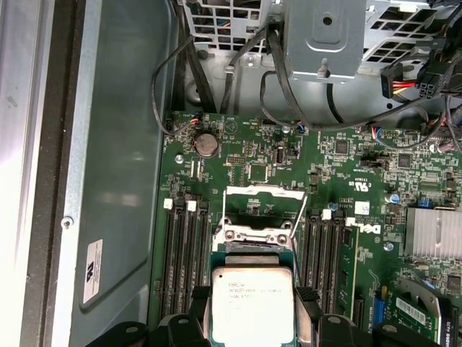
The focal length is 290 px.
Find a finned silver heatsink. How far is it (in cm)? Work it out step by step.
Location: (434, 230)
Edges: (433, 257), (435, 210)
Apparent size = sqrt((435 - 433)**2 + (257 - 210)**2) = 47 px
Real size ~ 4.0 cm
Depth = focal length * real size / apparent size = 290 * 4.0 / 47 = 24.7 cm
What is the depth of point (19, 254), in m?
0.279
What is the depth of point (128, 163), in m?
0.188
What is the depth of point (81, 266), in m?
0.138
